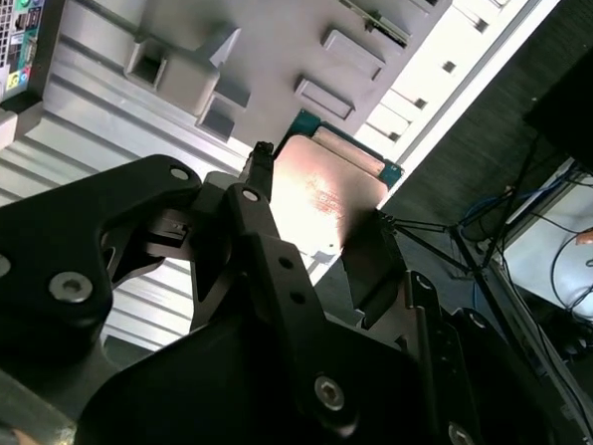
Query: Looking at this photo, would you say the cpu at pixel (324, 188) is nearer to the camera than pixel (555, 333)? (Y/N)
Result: Y
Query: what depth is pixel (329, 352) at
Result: Approx. 7.0 cm
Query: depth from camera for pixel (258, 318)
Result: Approx. 7.7 cm
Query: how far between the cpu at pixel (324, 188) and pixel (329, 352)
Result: Approx. 8.3 cm
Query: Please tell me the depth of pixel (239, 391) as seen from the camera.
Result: Approx. 6.3 cm
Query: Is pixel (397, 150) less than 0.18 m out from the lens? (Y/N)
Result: N
